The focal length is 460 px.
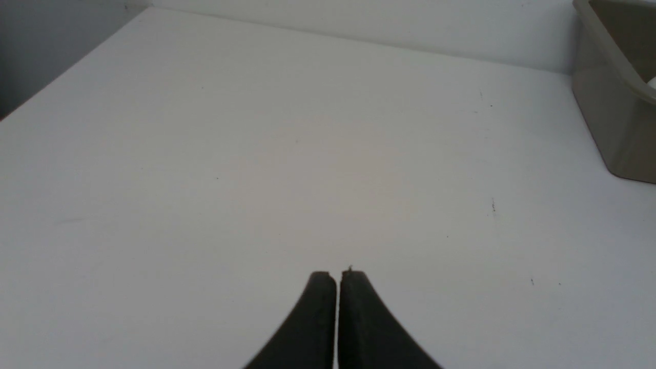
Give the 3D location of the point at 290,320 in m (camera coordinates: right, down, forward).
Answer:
(-0.008, 0.025, 0.090)

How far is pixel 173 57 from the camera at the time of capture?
478mm

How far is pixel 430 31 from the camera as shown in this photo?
0.540 metres

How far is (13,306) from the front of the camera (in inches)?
9.90

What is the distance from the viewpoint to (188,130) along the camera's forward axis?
1.269ft

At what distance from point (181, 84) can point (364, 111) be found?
0.175m

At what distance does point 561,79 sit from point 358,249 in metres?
0.373

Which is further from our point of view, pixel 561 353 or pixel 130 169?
pixel 130 169

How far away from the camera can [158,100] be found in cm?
41.6

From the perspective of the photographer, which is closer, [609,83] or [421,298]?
[421,298]

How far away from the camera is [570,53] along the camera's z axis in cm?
53.5

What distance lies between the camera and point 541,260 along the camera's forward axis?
0.320 m

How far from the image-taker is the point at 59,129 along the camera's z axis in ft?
1.213

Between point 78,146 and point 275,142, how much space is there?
15.0 centimetres

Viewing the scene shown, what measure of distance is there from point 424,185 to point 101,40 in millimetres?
470

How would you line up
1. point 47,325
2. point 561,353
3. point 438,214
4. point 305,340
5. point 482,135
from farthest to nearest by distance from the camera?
1. point 482,135
2. point 438,214
3. point 561,353
4. point 47,325
5. point 305,340

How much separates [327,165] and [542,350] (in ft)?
0.646

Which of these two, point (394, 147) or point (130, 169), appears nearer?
point (130, 169)

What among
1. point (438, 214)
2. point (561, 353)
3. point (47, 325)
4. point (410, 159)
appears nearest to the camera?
point (47, 325)

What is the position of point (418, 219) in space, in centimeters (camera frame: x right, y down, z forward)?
(6.5, 2.1, 33.7)

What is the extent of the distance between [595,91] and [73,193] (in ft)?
1.482

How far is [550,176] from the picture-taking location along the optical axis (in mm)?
392

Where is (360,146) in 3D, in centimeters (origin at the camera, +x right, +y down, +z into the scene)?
(2.5, -3.7, 39.7)
